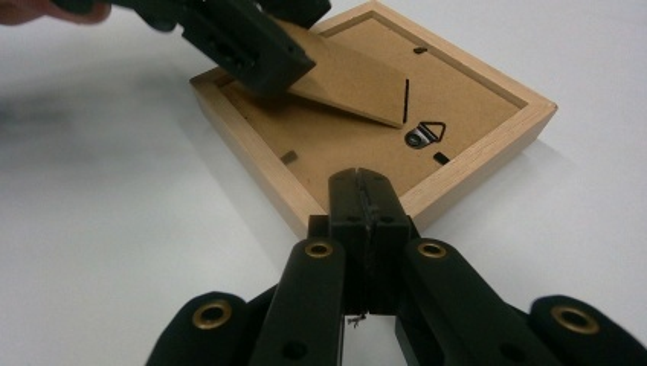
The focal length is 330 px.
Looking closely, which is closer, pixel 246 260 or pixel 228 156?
pixel 246 260

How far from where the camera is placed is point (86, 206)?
15.6cm

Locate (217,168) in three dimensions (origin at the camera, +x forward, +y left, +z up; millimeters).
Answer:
(167, 53, 7)

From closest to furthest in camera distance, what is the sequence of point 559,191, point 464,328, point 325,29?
point 464,328 → point 559,191 → point 325,29

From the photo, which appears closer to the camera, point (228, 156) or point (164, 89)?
point (228, 156)

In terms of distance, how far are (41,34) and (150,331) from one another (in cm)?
25.2

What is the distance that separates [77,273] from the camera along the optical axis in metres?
0.137

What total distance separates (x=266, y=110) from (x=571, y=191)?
0.145 metres

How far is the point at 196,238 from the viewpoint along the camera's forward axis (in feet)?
0.475

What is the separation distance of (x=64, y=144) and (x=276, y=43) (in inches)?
5.88

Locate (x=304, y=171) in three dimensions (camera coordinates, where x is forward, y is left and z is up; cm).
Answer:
(13.0, 0.7, 0.4)

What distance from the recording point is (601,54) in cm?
20.9

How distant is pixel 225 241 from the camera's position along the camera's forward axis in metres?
0.143

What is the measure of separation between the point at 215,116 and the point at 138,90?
9.0cm

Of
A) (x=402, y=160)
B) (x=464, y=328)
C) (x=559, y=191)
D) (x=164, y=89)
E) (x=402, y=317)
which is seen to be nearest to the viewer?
(x=464, y=328)

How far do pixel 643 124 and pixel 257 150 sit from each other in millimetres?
200

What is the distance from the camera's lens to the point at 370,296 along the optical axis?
0.075 meters

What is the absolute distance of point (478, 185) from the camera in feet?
0.467

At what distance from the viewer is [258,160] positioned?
0.425 ft

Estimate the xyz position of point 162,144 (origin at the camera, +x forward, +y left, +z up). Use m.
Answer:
(0.178, 0.086, 0.021)

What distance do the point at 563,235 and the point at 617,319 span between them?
3.4 centimetres

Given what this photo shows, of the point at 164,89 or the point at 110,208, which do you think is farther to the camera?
the point at 164,89

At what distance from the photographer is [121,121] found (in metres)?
0.189
